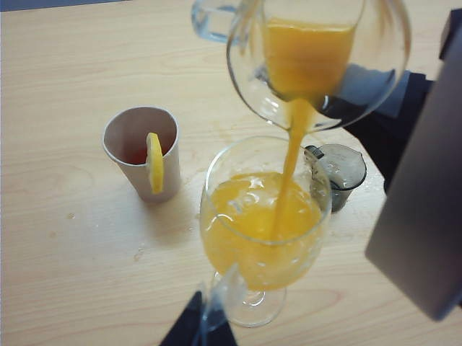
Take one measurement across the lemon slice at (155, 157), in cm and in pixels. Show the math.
Real size ≈ 5.3 cm
Endpoints: (154, 132), (157, 193)
Size in the image = √((157 − 154)² + (193 − 132)²) = 61 px
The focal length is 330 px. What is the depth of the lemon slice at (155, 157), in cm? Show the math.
Depth = focal length × real size / size in the image = 330 × 5.3 / 61 = 28.7 cm
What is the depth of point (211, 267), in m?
0.341
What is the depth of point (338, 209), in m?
0.378
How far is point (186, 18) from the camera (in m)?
0.578
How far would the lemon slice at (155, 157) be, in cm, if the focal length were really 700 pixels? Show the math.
Depth = focal length × real size / size in the image = 700 × 5.3 / 61 = 60.8 cm
